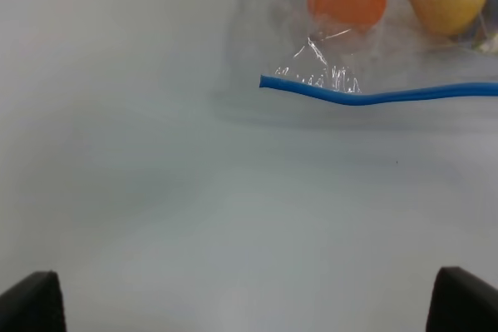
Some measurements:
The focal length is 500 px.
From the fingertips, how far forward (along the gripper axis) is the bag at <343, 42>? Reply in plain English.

For the fingertips to be even with the bag at <343, 42>, the arm must advance 17.0 in.

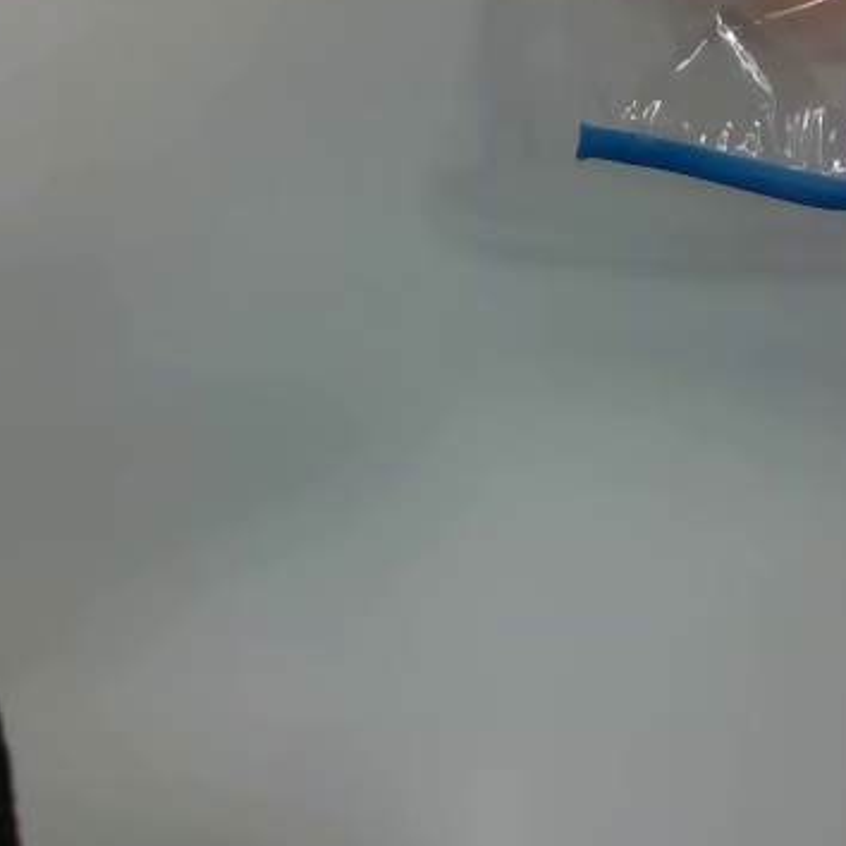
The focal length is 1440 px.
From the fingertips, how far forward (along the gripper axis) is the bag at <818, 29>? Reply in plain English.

For the fingertips to be even with the bag at <818, 29>, the arm must advance 17.0 in.

